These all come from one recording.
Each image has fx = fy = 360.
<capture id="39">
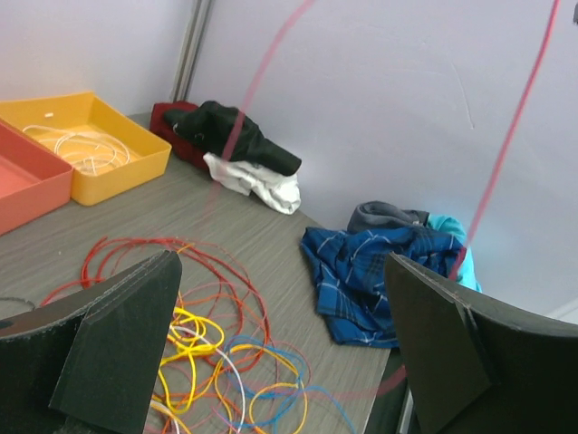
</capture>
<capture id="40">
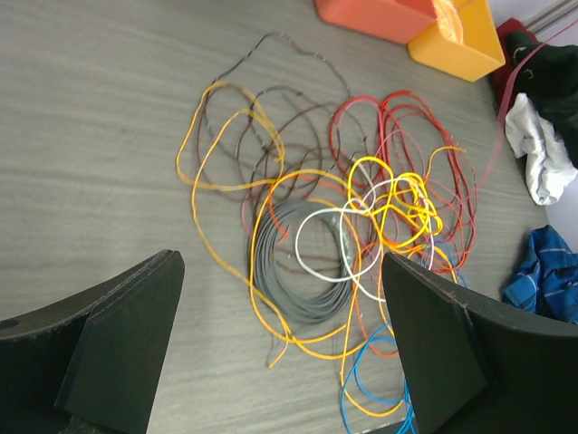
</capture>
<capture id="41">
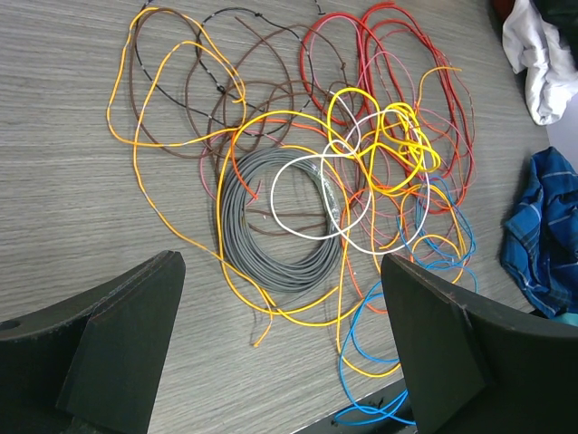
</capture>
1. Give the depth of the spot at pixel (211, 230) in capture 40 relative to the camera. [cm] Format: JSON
{"answer_cm": 31.2}
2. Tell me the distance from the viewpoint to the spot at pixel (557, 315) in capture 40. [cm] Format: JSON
{"answer_cm": 51.0}
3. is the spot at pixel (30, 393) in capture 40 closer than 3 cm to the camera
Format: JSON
{"answer": false}
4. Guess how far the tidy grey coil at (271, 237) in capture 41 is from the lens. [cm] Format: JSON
{"answer_cm": 29.5}
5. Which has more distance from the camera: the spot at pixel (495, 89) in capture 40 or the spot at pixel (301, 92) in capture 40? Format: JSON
{"answer": "spot at pixel (495, 89) in capture 40"}
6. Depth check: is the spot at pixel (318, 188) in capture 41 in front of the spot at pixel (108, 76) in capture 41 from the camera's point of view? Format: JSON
{"answer": false}
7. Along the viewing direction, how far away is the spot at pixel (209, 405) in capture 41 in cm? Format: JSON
{"answer_cm": 24.5}
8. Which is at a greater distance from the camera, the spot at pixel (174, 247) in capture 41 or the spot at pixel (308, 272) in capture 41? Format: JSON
{"answer": "spot at pixel (308, 272) in capture 41"}
